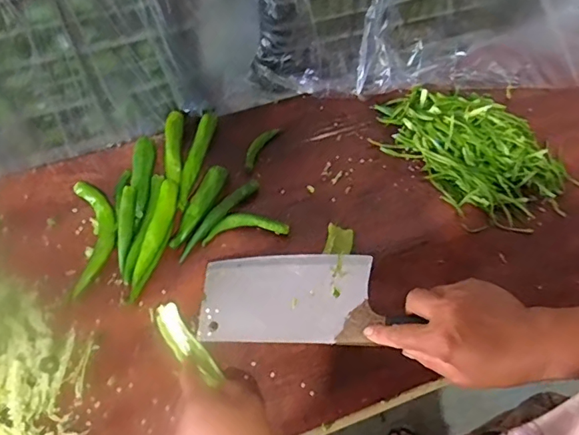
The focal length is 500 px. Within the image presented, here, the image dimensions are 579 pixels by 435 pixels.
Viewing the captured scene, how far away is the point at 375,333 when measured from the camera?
43.4 cm

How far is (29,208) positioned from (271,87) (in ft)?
1.116

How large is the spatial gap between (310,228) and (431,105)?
0.801ft

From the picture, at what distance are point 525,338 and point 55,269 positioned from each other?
47.0 centimetres

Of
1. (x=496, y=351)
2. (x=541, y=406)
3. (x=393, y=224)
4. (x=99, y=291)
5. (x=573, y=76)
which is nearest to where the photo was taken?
(x=496, y=351)

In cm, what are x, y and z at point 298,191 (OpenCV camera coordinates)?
(1.1, -3.3, 61.4)

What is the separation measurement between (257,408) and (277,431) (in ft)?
0.173

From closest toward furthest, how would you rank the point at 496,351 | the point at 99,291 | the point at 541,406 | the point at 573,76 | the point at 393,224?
the point at 496,351 → the point at 541,406 → the point at 99,291 → the point at 393,224 → the point at 573,76

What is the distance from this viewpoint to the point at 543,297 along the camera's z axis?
56.2 centimetres

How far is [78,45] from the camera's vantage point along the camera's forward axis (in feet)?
1.582

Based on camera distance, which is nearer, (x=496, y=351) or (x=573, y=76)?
(x=496, y=351)

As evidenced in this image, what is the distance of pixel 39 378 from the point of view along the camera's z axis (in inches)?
19.50

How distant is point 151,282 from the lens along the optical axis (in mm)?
552

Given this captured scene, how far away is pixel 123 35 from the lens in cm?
49.3

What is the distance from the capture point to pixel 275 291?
50.3 cm

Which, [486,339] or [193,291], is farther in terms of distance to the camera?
[193,291]

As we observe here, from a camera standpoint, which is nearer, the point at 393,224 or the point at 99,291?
the point at 99,291

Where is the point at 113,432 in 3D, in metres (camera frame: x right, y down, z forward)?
(-0.172, 0.210, 0.486)

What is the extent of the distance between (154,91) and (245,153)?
130mm

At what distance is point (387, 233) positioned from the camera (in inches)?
23.44

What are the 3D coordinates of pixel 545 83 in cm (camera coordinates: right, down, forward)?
(36.1, -18.9, 69.8)

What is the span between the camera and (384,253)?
57.8 centimetres

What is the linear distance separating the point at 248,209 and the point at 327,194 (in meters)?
0.100
